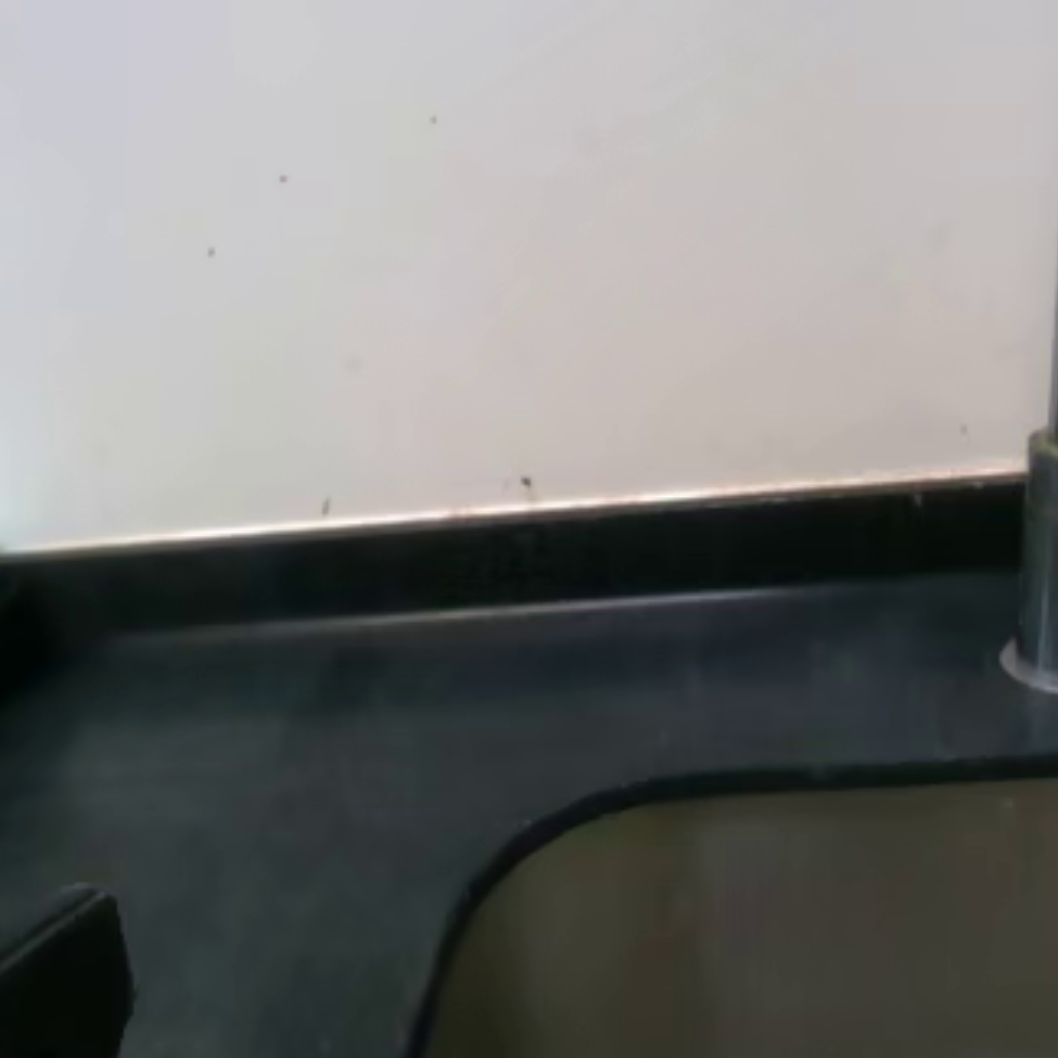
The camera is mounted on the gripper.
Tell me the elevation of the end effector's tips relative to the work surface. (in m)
0.171

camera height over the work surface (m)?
0.245

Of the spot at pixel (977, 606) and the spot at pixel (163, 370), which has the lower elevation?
spot at pixel (977, 606)

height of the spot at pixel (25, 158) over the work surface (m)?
0.225

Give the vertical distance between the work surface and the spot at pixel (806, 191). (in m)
0.177

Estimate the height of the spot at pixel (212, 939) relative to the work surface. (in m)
0.000

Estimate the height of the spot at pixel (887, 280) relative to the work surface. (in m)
0.137

